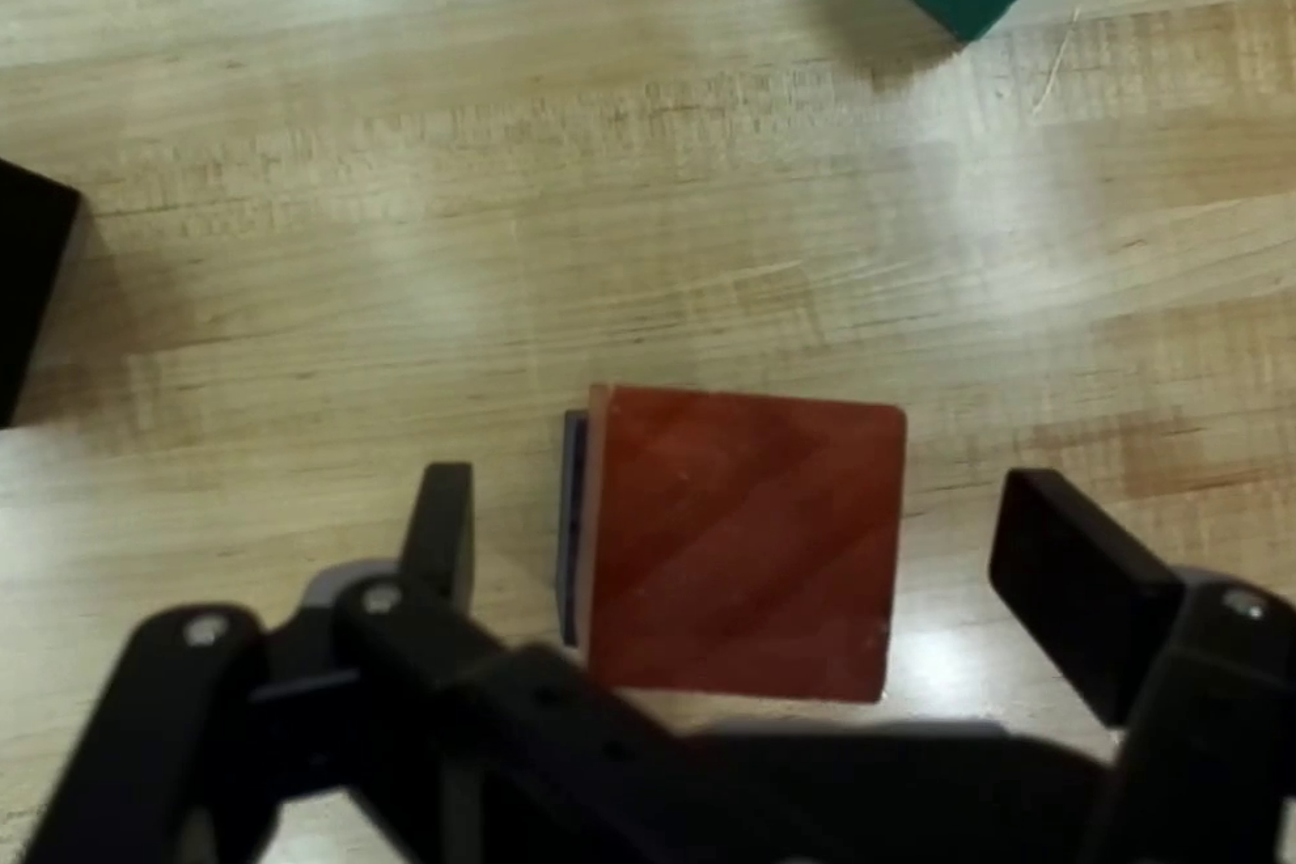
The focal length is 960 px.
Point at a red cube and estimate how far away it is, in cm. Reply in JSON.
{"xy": [752, 545], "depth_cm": 16.0}
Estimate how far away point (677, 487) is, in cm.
16.0
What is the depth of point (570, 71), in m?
0.256
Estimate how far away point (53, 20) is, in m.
0.252
